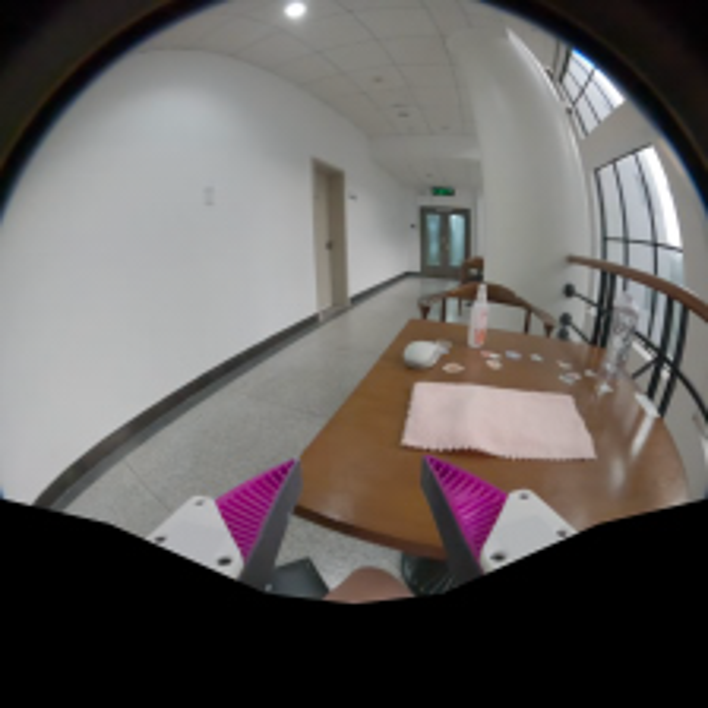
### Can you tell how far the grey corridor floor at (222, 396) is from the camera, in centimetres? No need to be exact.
It's roughly 183 centimetres from the lens.

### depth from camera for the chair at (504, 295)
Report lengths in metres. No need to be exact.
1.17 metres, roughly.

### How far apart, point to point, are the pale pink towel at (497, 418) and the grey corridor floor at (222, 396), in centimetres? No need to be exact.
~189 centimetres

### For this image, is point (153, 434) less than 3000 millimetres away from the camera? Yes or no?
yes

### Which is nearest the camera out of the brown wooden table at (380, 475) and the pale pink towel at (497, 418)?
Pretty sure it's the brown wooden table.

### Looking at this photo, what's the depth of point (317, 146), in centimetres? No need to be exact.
Approximately 283 centimetres.

